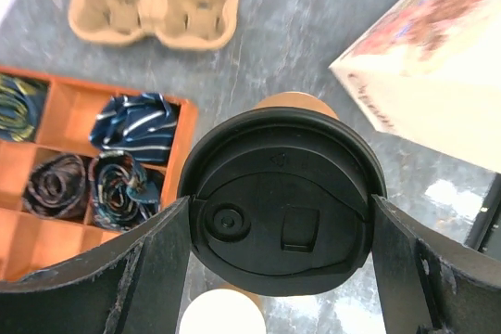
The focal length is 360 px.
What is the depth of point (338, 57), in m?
0.486
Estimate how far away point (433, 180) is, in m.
0.472
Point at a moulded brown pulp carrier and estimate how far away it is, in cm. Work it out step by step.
Pixel: (186, 7)
Edges: (71, 2), (236, 11)
Span in the image = √((236 − 71)² + (11 − 2)²) = 165 px
Physical span ≈ 21.4 cm
Depth = focal length × physical span ÷ span in the image = 360 × 21.4 ÷ 165 = 46.7 cm
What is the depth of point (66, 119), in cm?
47.9
